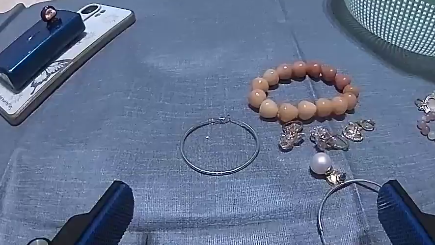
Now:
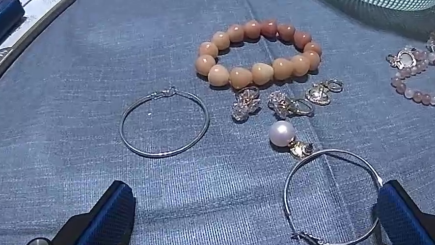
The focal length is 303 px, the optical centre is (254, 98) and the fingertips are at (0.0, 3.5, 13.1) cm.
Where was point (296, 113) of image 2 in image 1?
[334, 147]
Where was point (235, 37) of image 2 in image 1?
[284, 74]
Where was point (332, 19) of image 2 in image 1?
[369, 63]
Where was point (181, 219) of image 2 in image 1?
[231, 227]
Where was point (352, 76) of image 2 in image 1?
[383, 118]
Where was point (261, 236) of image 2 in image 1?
out of view
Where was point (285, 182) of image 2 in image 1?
[320, 203]
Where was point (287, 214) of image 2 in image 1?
[319, 230]
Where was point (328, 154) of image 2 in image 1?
[358, 183]
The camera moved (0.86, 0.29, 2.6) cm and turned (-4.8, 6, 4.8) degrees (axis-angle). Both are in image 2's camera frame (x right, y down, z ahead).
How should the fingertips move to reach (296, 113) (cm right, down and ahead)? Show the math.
In image 1: (334, 147)
Lens distortion: small
Without the rotation = (334, 147) rotated by (4.8, -6, -4.8) degrees = (303, 115)
Disparity in x = 303 - 296 = 7 px, too small to triangulate
Estimated depth ~ 15.5 cm
Right of the camera = (x - centre x) * depth / focal length = (296 - 254) * 15.5 / 303 = 2.1 cm
Down from the camera = (y - centre y) * depth / focal length = (113 - 98) * 15.5 / 303 = 0.8 cm
Offset = (right, down, depth) - fingertips = (2.1, 0.8, 15.5) - (0.0, 3.5, 13.1) = (2.1, -2.7, 2.4) cm
Would the fingertips close on that exact spot? no
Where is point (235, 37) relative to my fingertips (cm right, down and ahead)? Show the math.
In image 1: (284, 74)
Lens distortion: small
Without the rotation = (284, 74) rotated by (4.8, -6, -4.8) degrees = (249, 47)
Disparity in x = 249 - 235 = 14 px
Pixels from centre = 249 - 254 = -5 px
Depth = (focal length * move right - pixels from centre * move ahead) / disparity = (303 * 0.86 - (-5) * 2.6) / 14 = (260.58 - (-13)) / 14 = 273.58 / 14 = 19.5 cm
Right of the camera = (x - centre x) * depth / focal length = (235 - 254) * 19.5 / 303 = -1.2 cm
Down from the camera = (y - centre y) * depth / focal length = (37 - 98) * 19.5 / 303 = -3.9 cm
Offset = (right, down, depth) - fingertips = (-1.2, -3.9, 19.5) - (0.0, 3.5, 13.1) = (-1.2, -7.4, 6.4) cm
Would the fingertips close on that exact spot? no
